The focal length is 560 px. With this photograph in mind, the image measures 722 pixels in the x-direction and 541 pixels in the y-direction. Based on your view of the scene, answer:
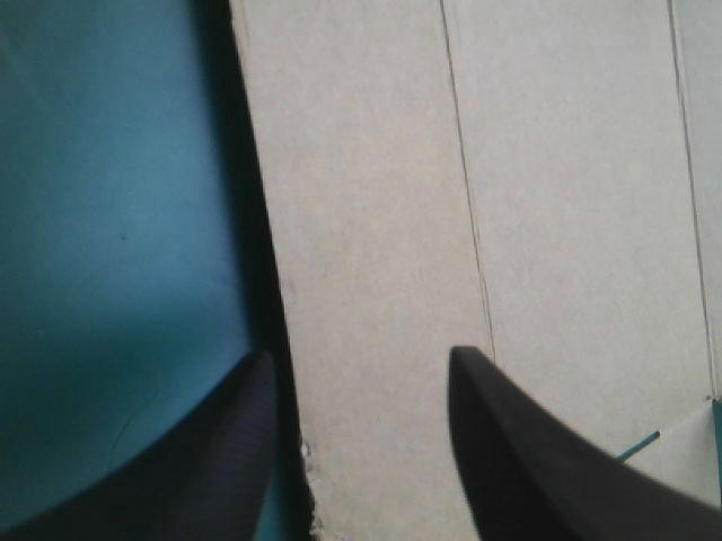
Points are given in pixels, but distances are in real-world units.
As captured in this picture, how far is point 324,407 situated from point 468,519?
0.272ft

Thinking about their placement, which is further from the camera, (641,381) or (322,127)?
(641,381)

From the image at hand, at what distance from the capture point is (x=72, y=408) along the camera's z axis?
0.147 meters

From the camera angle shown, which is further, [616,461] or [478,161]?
[478,161]

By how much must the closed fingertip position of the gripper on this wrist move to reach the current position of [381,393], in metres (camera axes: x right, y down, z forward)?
(0.007, 0.022, 0.078)

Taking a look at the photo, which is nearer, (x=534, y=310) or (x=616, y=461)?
(x=616, y=461)

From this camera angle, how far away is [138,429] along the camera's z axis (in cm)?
15.5

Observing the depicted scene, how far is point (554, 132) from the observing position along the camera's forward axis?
0.257m

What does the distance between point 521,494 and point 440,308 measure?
0.141 meters

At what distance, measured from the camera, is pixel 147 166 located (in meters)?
0.159

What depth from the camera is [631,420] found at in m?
0.282

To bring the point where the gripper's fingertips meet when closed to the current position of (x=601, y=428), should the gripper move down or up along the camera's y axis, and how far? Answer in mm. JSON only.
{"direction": "down", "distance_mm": 58}

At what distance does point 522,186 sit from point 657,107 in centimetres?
11.7

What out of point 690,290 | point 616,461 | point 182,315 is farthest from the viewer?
point 690,290

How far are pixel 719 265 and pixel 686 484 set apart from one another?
12.6cm

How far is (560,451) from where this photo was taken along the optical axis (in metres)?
0.077

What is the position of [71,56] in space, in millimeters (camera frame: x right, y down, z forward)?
(-75, -49, 149)

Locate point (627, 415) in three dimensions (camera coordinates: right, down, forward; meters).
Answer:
(0.135, 0.086, 0.281)

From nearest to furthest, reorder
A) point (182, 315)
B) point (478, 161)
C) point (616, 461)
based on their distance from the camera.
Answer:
point (616, 461) < point (182, 315) < point (478, 161)

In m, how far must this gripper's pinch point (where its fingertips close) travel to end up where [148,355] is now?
0.070

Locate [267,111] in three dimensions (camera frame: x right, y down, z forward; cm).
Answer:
(-2.8, -4.2, 17.8)

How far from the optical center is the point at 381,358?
0.652 ft

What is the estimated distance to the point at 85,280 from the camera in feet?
0.490

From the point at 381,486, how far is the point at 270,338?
6.9 centimetres

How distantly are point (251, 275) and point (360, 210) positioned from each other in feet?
0.152

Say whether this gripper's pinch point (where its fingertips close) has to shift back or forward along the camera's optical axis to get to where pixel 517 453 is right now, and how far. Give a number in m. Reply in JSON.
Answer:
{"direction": "back", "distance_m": 0.043}

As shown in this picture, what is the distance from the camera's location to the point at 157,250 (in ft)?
0.523
